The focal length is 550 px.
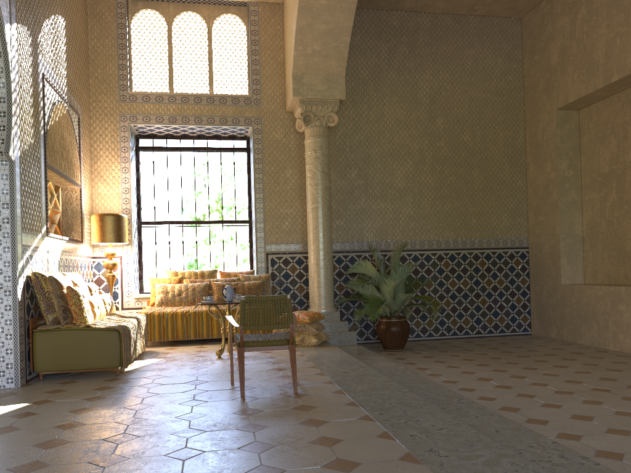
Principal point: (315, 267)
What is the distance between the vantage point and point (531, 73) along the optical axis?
14.0m

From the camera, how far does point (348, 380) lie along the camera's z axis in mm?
7353

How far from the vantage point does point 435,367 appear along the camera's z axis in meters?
10.1

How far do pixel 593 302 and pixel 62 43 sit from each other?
39.5 feet

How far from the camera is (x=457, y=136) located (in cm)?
1402

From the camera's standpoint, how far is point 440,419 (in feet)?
17.6

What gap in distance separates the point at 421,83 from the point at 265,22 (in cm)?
413

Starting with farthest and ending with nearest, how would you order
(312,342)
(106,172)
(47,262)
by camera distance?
(106,172)
(312,342)
(47,262)

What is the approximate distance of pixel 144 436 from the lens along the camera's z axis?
503cm

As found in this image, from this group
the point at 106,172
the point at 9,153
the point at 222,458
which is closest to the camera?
the point at 222,458

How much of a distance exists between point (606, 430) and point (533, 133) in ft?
32.3

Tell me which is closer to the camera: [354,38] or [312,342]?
[312,342]

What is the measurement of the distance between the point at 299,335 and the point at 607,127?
835 centimetres

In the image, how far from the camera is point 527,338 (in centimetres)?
1369

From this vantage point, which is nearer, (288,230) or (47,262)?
(47,262)

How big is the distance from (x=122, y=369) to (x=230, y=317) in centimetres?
256

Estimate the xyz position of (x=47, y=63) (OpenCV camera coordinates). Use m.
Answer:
(-4.53, -3.43, 9.21)

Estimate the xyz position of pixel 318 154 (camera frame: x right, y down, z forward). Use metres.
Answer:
(0.08, -2.56, 12.39)

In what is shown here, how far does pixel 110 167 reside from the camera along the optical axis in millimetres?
12442

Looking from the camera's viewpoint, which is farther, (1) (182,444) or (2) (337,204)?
(2) (337,204)

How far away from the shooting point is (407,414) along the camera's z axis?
5553 mm

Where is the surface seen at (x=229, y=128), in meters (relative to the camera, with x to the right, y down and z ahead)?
(-2.07, -3.34, 13.14)

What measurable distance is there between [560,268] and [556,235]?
0.80m
